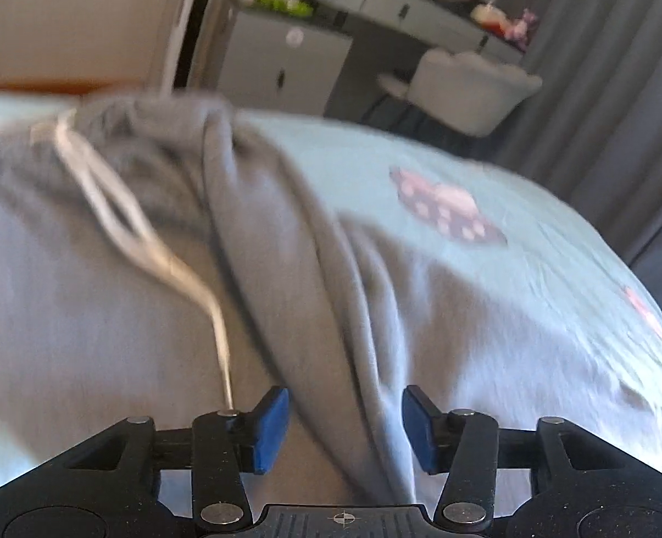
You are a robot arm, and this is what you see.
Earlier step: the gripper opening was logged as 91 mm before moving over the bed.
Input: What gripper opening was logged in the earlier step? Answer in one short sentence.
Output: The gripper opening was logged as 91 mm.
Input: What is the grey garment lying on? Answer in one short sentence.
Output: The grey garment is lying on a bed with a light blue cover.
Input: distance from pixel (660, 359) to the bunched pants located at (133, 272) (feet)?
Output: I'd say 2.1 feet.
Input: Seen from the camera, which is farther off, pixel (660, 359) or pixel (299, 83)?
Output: Pixel (299, 83), I'd say.
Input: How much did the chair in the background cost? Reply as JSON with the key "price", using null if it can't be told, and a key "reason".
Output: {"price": null, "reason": "The photo does not show what the chair cost."}
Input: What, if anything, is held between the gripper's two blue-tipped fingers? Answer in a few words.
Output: Nothing, the gripper is open
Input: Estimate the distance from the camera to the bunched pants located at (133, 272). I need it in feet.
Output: 0.7 feet from the camera.
